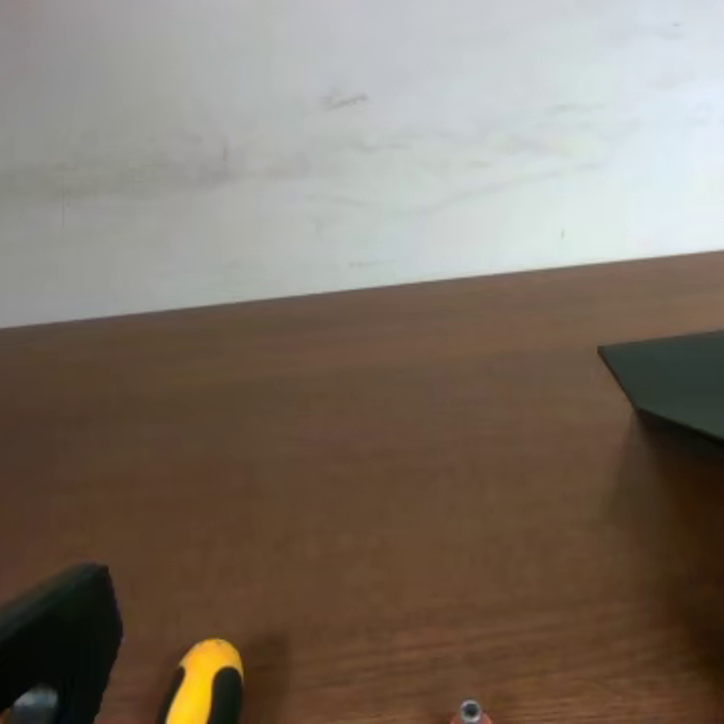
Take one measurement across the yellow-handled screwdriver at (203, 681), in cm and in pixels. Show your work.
Actual size ≈ 2.5 cm
Edges: (173, 681), (242, 681)
Size in pixels = 242 - 173 = 69 px
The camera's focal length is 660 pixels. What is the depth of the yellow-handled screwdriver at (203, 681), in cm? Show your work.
Distance from the camera = focal length * actual size / size in pixels = 660 * 2.5 / 69 = 23.9 cm
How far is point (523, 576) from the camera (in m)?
0.311
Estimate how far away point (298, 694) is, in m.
0.268
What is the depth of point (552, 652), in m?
0.274
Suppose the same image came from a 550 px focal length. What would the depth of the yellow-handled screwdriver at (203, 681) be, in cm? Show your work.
Distance from the camera = focal length * actual size / size in pixels = 550 * 2.5 / 69 = 19.9 cm
